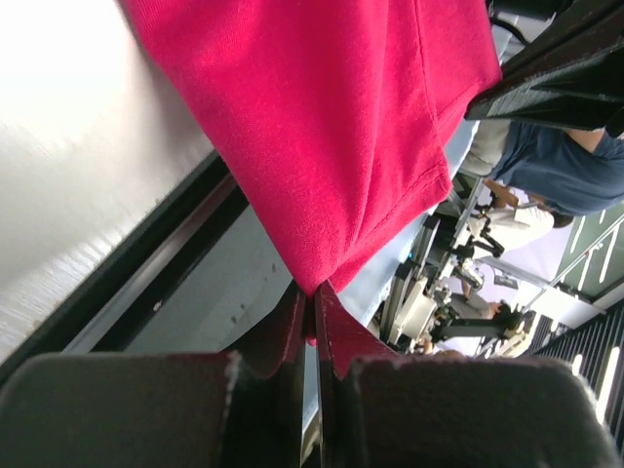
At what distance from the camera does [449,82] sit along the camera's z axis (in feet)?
0.61

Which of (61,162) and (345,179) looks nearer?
(61,162)

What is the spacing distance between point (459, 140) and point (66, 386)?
29.59 inches

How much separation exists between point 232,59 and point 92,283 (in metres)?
0.08

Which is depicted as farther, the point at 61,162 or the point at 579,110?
the point at 579,110

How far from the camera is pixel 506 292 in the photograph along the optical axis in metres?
4.00

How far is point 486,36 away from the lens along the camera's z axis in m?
0.18

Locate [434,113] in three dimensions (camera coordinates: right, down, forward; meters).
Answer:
(0.056, -0.059, 0.179)

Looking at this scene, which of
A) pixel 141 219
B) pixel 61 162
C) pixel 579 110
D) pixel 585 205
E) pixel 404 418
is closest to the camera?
pixel 404 418

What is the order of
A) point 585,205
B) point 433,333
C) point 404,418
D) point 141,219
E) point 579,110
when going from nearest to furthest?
point 404,418
point 141,219
point 579,110
point 433,333
point 585,205

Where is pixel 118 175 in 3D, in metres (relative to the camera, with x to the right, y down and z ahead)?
(-0.058, -0.019, 0.111)

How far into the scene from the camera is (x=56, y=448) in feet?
0.10

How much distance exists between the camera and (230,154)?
4.40 inches

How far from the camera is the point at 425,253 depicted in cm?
83.3

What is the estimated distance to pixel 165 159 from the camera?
0.408 feet

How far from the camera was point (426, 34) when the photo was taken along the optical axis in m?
0.17

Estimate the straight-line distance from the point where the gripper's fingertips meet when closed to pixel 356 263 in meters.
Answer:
0.02

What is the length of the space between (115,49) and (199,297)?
0.11 meters

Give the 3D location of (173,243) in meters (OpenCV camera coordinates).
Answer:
(-0.055, 0.001, 0.148)

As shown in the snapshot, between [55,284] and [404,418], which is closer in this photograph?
[404,418]

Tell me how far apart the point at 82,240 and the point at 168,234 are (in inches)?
1.37

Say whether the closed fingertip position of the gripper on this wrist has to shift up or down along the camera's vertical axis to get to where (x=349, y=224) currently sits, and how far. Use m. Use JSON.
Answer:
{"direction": "up", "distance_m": 0.023}

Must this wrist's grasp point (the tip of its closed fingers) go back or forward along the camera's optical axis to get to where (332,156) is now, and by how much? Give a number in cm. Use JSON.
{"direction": "back", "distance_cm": 2.1}

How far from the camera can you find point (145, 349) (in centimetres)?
15.5

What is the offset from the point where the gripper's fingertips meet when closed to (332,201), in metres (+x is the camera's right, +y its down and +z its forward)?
(0.008, -0.030, -0.018)

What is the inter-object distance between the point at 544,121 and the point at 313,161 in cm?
17.3

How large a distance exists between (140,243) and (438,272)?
367.0cm
